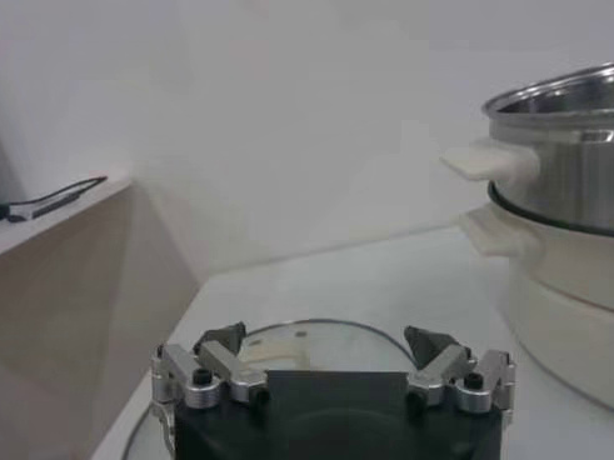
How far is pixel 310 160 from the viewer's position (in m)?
0.664

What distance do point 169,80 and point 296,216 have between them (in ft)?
0.963

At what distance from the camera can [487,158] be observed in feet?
0.941

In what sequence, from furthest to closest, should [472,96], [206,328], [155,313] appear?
1. [155,313]
2. [472,96]
3. [206,328]

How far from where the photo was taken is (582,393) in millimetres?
320

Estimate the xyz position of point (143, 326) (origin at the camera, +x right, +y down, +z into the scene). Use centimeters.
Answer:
(-31.8, 18.8, 79.8)

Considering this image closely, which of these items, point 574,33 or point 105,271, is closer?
point 574,33

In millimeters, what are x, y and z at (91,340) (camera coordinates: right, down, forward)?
(-430, 221, 820)

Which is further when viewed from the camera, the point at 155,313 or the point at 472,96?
the point at 155,313

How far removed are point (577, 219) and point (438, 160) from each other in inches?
16.30

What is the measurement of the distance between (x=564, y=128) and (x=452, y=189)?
0.432 metres

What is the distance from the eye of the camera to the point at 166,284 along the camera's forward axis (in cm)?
76.2

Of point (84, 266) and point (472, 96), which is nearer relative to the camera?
point (472, 96)

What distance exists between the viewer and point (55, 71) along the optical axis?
649 mm

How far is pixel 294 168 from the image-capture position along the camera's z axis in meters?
0.671

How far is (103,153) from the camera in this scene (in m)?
0.686

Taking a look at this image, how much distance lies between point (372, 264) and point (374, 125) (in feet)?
0.706

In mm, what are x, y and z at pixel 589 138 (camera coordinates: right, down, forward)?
(158, -51, 227)

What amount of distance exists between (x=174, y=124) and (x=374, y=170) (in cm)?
33.0

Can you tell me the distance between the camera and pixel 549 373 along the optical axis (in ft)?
1.136

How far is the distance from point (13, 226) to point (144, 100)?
284 millimetres

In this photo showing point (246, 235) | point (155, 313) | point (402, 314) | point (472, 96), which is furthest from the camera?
point (155, 313)

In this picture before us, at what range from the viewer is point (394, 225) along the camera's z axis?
0.687 metres
